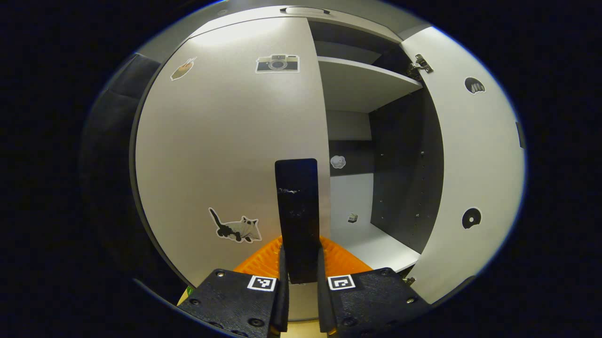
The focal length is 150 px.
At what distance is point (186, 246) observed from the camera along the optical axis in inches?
5.05

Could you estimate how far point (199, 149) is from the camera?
12.4cm

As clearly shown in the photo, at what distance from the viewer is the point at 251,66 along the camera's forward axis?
0.403ft

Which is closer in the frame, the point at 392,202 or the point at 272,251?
the point at 272,251

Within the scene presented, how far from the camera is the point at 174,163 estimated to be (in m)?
0.121

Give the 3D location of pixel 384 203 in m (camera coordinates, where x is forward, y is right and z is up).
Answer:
(0.388, 0.250, -0.107)

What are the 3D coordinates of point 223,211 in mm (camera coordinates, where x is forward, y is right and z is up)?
(132, -77, -46)

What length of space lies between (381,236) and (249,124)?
0.449 metres

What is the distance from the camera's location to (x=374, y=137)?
41.5 centimetres

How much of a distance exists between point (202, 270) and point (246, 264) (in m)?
0.145

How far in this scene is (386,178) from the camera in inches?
14.88

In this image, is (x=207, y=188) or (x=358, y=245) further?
(x=358, y=245)

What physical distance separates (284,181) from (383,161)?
1.263ft

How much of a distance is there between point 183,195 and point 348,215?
454 mm

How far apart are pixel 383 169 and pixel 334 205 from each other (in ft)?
0.638

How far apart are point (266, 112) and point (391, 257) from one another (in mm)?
399

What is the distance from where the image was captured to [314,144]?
0.137m

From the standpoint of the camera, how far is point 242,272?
7.0 centimetres

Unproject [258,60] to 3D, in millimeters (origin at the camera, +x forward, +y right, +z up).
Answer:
(123, -48, 146)

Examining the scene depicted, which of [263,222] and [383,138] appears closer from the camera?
[263,222]

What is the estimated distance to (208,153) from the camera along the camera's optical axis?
4.95 inches
